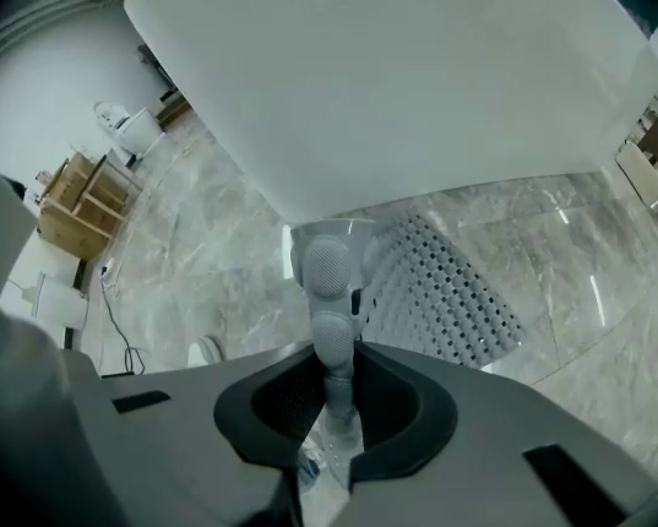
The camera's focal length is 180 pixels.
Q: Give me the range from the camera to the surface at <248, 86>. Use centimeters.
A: Relative to the camera, the surface at <248, 86> sits at a depth of 20.1 centimeters.
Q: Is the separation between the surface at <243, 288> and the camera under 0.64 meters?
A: yes
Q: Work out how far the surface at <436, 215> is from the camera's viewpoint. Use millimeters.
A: The surface at <436, 215> sits 429 millimeters from the camera.
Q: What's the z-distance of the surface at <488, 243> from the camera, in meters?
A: The camera sees the surface at <488, 243> at a depth of 0.370 meters.
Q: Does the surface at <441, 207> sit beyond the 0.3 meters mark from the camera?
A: yes
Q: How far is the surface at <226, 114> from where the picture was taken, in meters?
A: The z-distance from the camera to the surface at <226, 114> is 0.241 meters.
